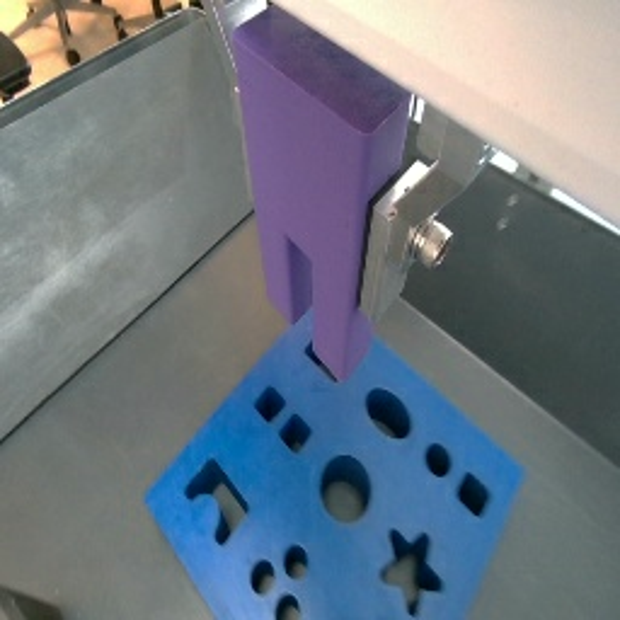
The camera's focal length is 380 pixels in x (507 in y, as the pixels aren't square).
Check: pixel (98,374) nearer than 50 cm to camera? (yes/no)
Yes.
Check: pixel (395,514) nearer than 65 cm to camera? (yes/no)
Yes.
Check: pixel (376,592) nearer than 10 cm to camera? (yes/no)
No.
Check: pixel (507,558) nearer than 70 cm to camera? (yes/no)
Yes.
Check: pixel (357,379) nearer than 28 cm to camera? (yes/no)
No.
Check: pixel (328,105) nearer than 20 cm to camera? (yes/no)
Yes.
